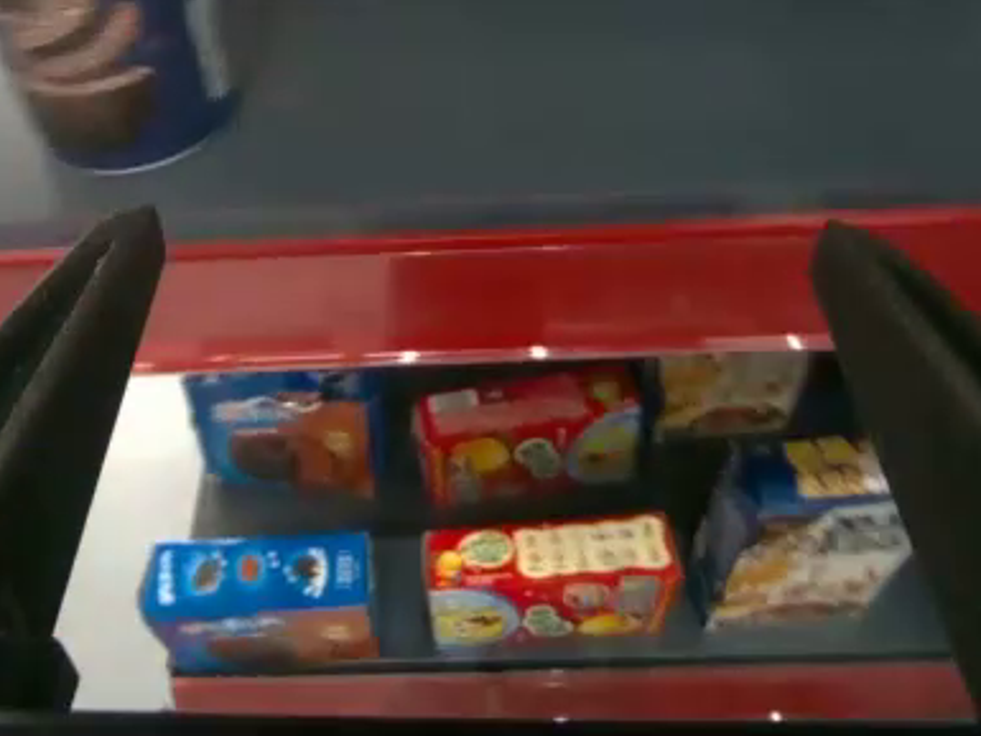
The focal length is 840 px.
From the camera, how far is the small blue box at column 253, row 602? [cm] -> 46.6 cm
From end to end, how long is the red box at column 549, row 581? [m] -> 0.144 m
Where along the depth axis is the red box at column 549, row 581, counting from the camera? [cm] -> 47.1 cm
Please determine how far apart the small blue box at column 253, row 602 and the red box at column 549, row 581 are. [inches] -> 6.6 in
